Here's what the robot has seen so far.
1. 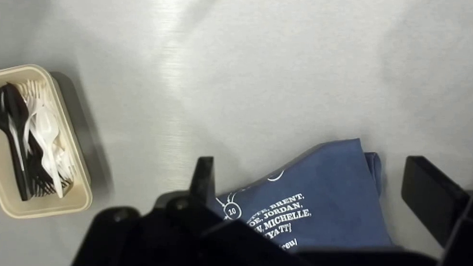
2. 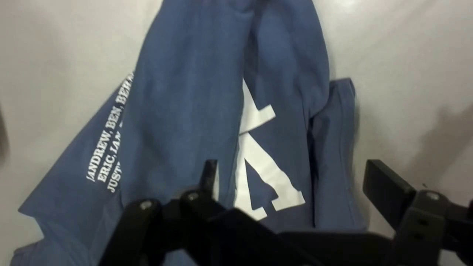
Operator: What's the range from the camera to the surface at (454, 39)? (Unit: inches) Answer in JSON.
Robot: {"estimate_in": 11.1}
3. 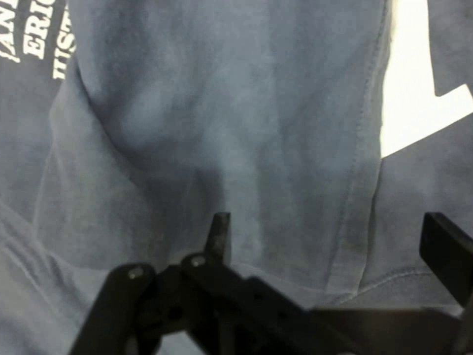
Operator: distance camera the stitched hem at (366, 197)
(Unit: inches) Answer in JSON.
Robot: {"estimate_in": 7.1}
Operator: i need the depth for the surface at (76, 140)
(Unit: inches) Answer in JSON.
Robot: {"estimate_in": 6.5}
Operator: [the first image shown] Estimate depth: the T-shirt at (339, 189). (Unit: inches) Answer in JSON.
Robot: {"estimate_in": 18.8}
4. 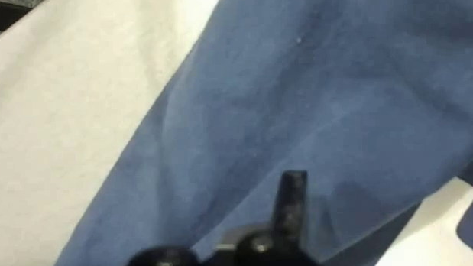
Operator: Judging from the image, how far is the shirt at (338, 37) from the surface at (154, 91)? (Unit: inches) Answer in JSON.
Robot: {"estimate_in": 3.9}
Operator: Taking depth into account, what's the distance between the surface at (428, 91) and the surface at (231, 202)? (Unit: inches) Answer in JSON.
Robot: {"estimate_in": 3.4}
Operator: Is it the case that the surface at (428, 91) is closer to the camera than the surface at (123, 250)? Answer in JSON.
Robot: {"estimate": true}
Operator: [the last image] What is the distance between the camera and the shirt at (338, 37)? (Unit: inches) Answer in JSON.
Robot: {"estimate_in": 7.2}
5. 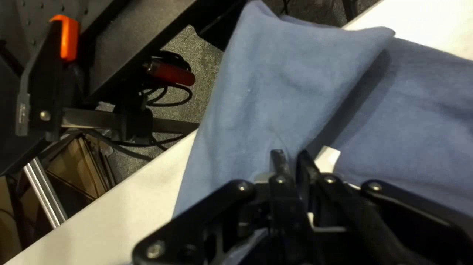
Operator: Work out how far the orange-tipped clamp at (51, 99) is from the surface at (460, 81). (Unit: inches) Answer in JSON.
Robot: {"estimate_in": 11.8}
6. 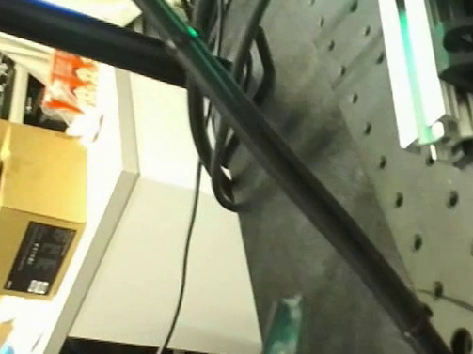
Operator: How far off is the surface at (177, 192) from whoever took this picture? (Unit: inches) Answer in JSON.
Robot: {"estimate_in": 48.9}
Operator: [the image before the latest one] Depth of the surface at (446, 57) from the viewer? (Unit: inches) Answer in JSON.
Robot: {"estimate_in": 6.7}
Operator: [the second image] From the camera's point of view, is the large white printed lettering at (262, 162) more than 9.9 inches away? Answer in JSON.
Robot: {"estimate": true}
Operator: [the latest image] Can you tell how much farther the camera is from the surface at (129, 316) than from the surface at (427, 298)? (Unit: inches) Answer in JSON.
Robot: {"estimate_in": 43.6}
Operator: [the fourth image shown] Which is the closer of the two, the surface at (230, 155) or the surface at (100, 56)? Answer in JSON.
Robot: {"estimate": "surface at (230, 155)"}
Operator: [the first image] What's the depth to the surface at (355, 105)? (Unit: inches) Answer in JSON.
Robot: {"estimate_in": 18.6}
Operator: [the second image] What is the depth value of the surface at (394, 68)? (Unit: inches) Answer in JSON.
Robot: {"estimate_in": 11.5}
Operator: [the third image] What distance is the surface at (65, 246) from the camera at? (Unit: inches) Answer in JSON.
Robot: {"estimate_in": 7.0}
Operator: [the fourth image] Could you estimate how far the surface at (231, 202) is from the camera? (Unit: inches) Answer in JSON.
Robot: {"estimate_in": 8.5}
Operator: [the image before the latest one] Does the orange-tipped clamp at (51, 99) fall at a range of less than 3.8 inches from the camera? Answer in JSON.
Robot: {"estimate": false}
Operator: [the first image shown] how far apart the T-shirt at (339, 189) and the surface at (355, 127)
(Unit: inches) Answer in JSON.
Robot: {"estimate_in": 3.5}
